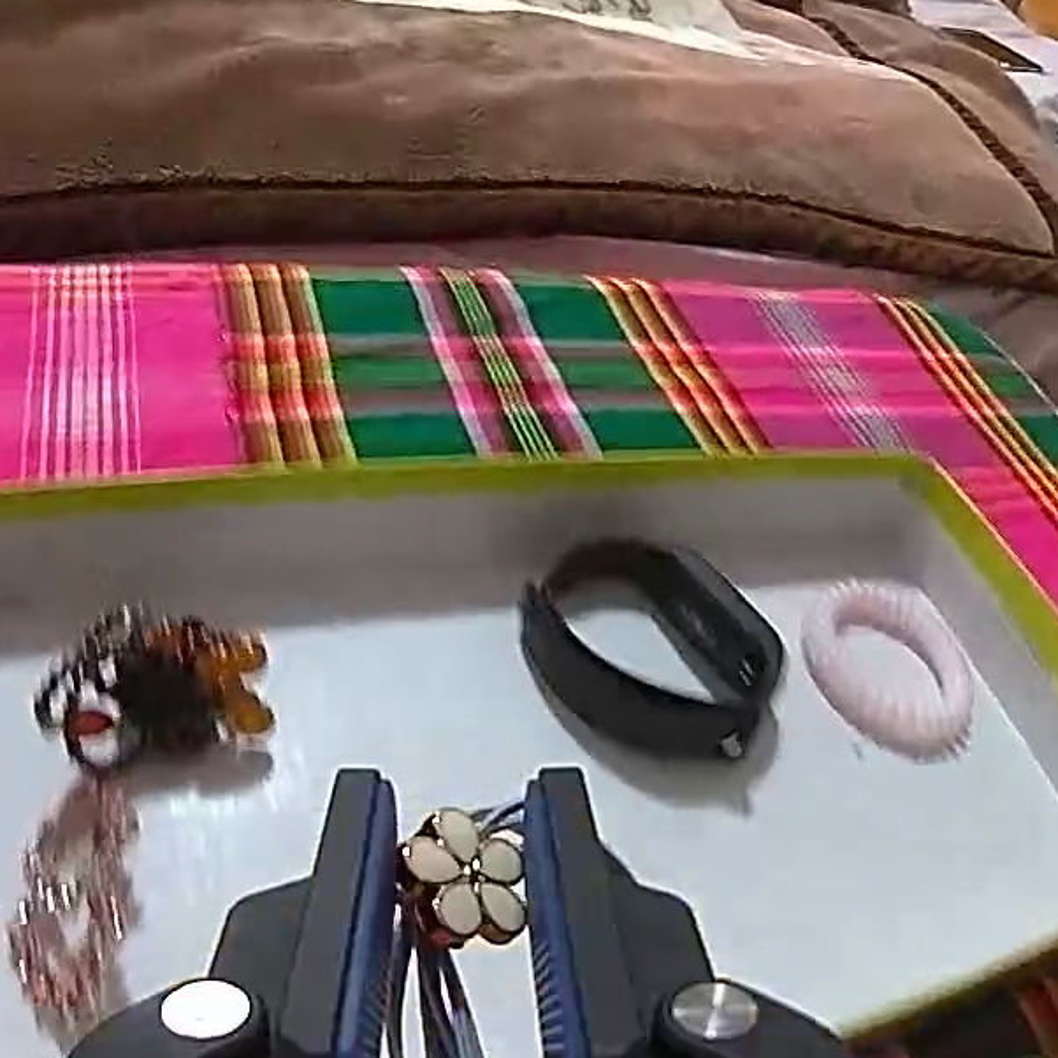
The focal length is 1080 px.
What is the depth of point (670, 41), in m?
0.955
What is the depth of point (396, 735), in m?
0.238
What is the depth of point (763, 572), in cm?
30.4
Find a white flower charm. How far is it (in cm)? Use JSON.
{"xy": [463, 869], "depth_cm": 12.0}
